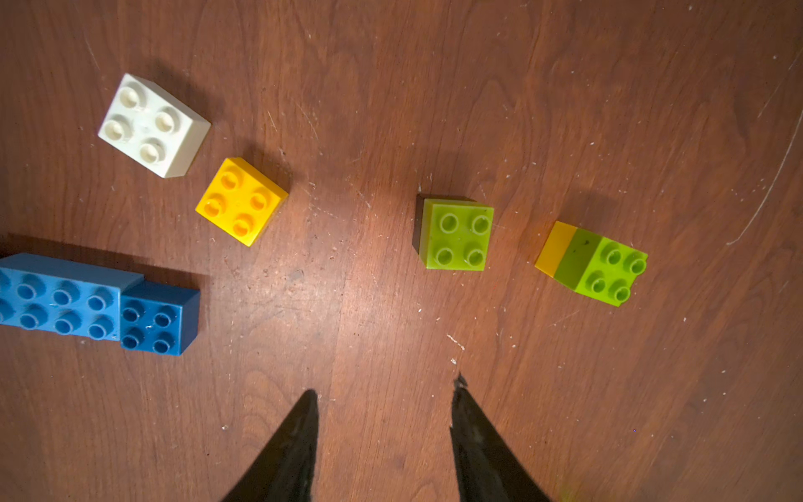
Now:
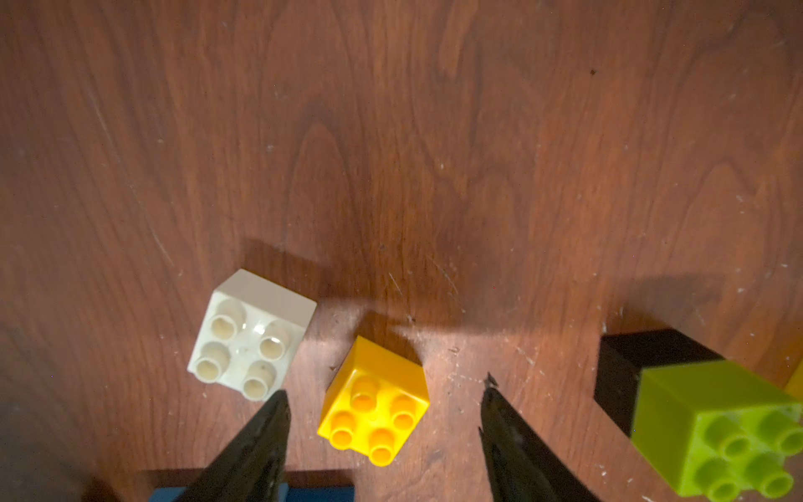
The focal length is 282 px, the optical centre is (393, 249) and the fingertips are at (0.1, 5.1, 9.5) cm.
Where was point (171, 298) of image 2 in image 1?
[93, 96]
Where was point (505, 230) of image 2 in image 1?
[352, 96]
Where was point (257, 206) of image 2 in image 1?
[171, 34]
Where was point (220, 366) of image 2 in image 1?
[123, 132]
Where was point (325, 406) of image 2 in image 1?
[203, 191]
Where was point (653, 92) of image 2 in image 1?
[449, 18]
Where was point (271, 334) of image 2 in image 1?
[164, 112]
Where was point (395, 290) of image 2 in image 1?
[272, 126]
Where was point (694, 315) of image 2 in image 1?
[479, 189]
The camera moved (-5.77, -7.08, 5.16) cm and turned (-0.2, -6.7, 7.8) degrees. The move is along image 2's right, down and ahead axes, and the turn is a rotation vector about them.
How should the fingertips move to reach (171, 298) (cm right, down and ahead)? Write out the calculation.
Same point in image 1: (93, 96)
Lens distortion: small, but non-square pixels can throw off triangulation
Depth ≈ 10.8 cm
Right of the camera = (x - centre x) · depth / focal length = (171 - 393) · 10.8 / 282 = -8.5 cm
Down from the camera = (y - centre y) · depth / focal length = (298 - 249) · 10.8 / 282 = 1.9 cm
Offset = (right, down, depth) - fingertips = (-8.5, 1.9, 10.8) - (0.1, 5.1, 9.5) = (-8.6, -3.2, 1.3) cm
Is that point where the fingertips would close? no
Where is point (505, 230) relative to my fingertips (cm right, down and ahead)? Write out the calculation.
Same point in image 1: (352, 96)
Lens distortion: small
Without the rotation = (352, 96) rotated by (0.2, 6.7, -7.8) degrees = (365, 102)
Shift in x = 365 - 505 = -140 px
Pixels from centre = 365 - 393 = -28 px
Depth = (focal length · move right - pixels from centre · move ahead) / shift = (282 · (-5.77) - (-28) · 5.16) / (-140) = (-1627.14 - (-144.48)) / (-140) = -1482.66 / (-140) = 10.6 cm
Right of the camera = (x - centre x) · depth / focal length = (505 - 393) · 10.6 / 282 = 4.2 cm
Down from the camera = (y - centre y) · depth / focal length = (230 - 249) · 10.6 / 282 = -0.7 cm
Offset = (right, down, depth) - fingertips = (4.2, -0.7, 10.6) - (0.1, 5.1, 9.5) = (4.1, -5.8, 1.1) cm
Is that point where the fingertips would close? no
